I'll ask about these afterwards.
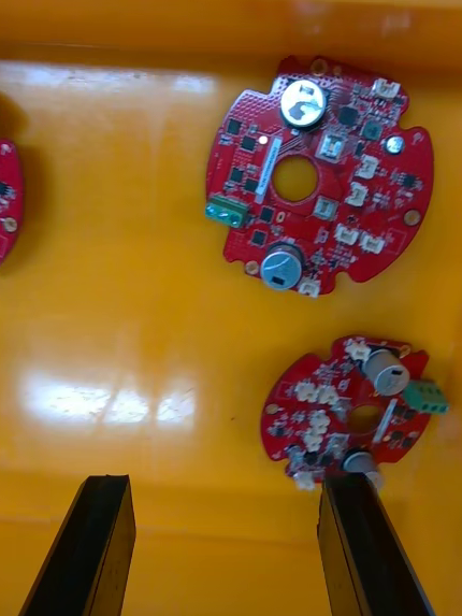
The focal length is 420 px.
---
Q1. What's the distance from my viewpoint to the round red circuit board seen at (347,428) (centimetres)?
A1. 22.0 centimeters.

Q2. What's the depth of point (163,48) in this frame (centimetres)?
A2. 16.0 centimeters.

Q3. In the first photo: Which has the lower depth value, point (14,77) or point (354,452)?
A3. Point (14,77).

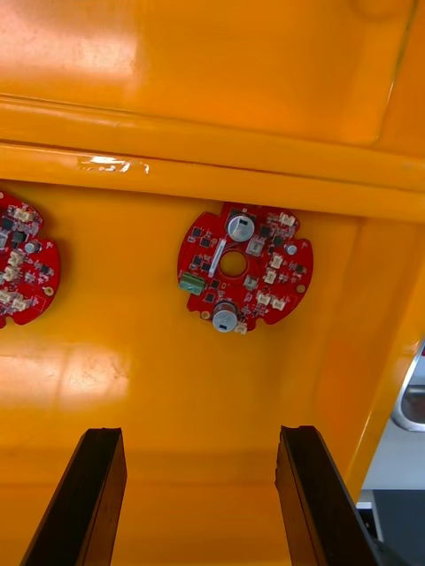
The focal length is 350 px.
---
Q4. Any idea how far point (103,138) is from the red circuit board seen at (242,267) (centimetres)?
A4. 12.8 centimeters.

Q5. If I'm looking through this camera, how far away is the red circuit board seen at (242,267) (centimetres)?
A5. 24.2 centimeters.

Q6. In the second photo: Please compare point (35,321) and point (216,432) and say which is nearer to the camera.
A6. Point (35,321).

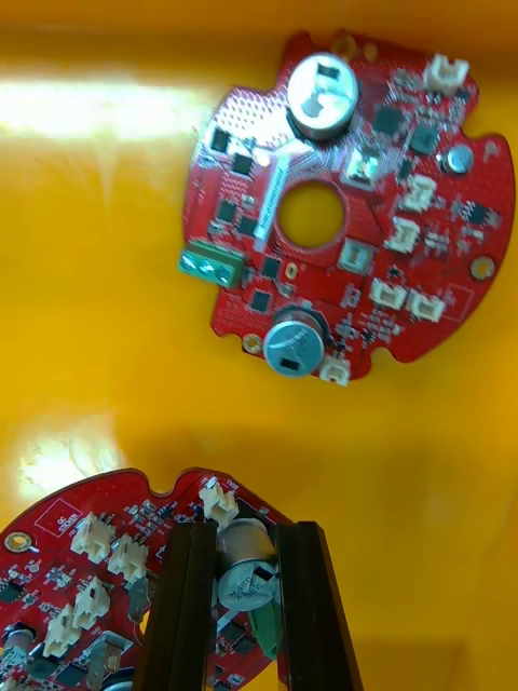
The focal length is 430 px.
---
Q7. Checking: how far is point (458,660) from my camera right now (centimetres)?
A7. 18.9 centimeters.

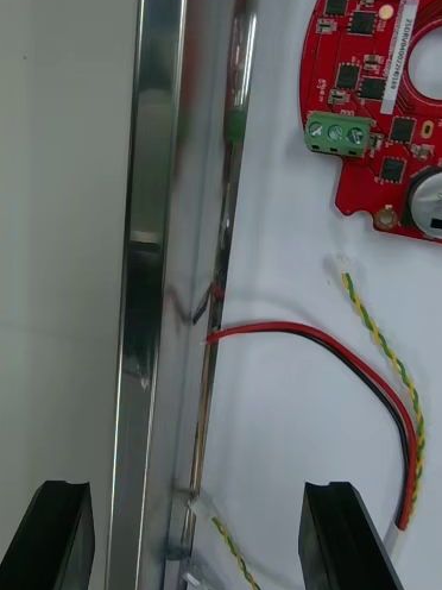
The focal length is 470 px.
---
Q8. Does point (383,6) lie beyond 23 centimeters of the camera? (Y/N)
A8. N.

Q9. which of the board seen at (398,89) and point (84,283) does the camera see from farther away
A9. Point (84,283).

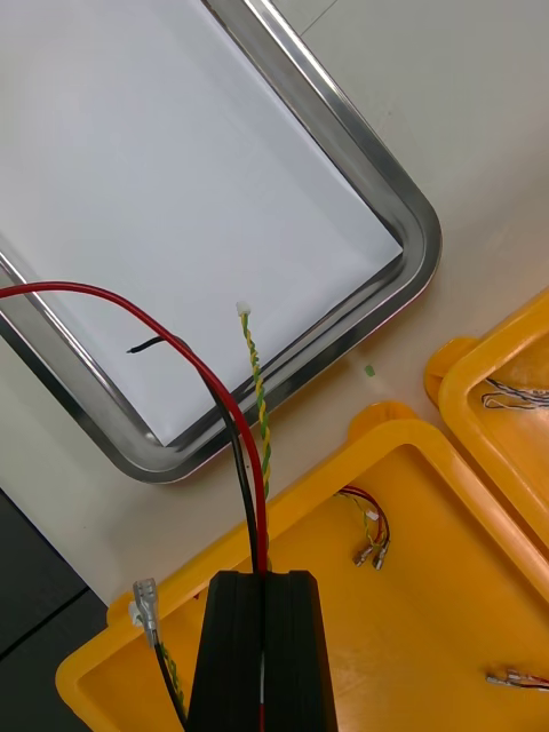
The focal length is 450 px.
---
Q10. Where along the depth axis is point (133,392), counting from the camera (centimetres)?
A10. 32.3 centimeters.

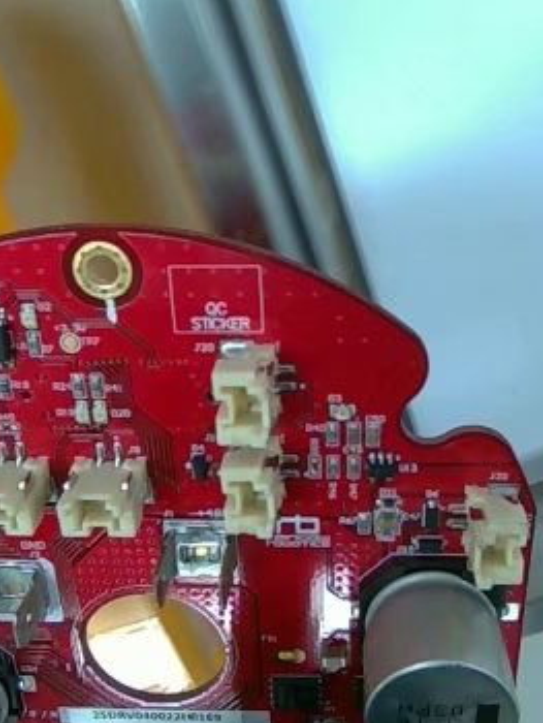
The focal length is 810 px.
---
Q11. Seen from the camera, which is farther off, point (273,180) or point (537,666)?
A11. Point (537,666).

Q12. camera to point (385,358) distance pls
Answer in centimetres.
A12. 9.0 centimeters.

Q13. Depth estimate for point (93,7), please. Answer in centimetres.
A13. 17.0 centimeters.

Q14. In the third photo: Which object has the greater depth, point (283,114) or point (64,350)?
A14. Point (64,350).

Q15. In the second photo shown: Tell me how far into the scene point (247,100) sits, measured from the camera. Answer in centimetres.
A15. 20.8 centimeters.

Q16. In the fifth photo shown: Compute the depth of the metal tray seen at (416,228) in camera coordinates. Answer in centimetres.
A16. 25.8 centimeters.

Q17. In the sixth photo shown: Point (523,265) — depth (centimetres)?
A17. 18.8 centimeters.

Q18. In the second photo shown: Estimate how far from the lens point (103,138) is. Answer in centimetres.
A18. 15.0 centimeters.

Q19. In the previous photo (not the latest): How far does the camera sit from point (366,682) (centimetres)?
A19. 34.4 centimeters.

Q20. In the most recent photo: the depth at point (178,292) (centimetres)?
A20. 8.8 centimeters.

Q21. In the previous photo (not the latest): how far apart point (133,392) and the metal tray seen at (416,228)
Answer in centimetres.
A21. 21.6 centimeters.

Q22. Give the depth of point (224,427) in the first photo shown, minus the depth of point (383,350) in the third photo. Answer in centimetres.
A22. 9.2 centimeters.

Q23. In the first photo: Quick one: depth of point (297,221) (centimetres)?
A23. 17.8 centimeters.

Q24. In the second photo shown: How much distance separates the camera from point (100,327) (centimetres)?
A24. 25.3 centimeters.

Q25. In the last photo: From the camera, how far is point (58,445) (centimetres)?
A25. 9.6 centimeters.

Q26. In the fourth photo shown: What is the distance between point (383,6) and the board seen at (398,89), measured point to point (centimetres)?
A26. 2.1 centimeters.

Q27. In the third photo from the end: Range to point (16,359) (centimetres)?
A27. 17.4 centimeters.

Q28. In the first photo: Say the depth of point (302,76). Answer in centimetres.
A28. 15.8 centimeters.

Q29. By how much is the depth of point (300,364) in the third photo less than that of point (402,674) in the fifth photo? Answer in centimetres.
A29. 22.4 centimeters.

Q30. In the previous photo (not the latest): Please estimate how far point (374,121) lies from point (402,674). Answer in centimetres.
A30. 39.3 centimeters.

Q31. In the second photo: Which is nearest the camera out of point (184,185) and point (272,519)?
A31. Point (184,185).

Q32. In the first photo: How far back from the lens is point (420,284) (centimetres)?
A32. 19.6 centimeters.

